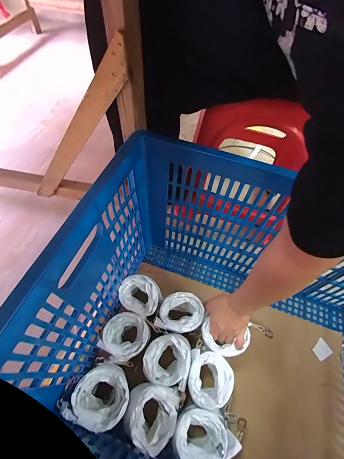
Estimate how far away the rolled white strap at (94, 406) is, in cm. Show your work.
Edges: (120, 367), (74, 423)
Physical size ≈ 14.0 cm
Apparent size = √((120 - 74)² + (423 - 367)²) = 72 px
Focal length ≈ 220 px
Distance from the camera = focal length · physical size / apparent size = 220 · 14.0 / 72 = 42.8 cm
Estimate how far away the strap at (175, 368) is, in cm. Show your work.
Edges: (169, 333), (169, 386)
Physical size ≈ 11.6 cm
Apparent size = 386 - 333 = 53 px
Distance from the camera = focal length · physical size / apparent size = 220 · 11.6 / 53 = 48.2 cm
